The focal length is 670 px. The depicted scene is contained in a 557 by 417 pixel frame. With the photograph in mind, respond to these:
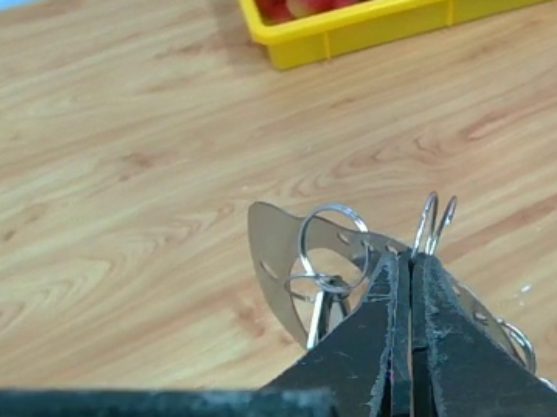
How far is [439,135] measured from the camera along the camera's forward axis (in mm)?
575

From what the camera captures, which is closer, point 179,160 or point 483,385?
point 483,385

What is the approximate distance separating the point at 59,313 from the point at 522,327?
343 millimetres

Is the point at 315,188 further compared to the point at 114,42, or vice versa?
the point at 114,42

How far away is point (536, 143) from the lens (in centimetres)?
55.7

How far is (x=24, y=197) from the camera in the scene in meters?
0.600

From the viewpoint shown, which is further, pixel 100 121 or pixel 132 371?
pixel 100 121

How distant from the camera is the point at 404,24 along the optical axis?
61.6 centimetres

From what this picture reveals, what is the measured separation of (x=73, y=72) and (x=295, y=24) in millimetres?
222

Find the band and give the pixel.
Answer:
[281,251]

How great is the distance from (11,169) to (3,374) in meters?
0.180

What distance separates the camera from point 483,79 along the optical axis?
1.972 feet

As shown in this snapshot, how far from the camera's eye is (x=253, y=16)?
23.23 inches

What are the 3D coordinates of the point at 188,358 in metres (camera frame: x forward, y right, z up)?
(0.506, -0.061, -0.107)

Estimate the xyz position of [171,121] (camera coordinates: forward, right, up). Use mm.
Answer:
(623, -91, 77)

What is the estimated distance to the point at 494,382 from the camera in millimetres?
80

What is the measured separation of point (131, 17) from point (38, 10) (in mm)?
95

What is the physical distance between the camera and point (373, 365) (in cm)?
8.8
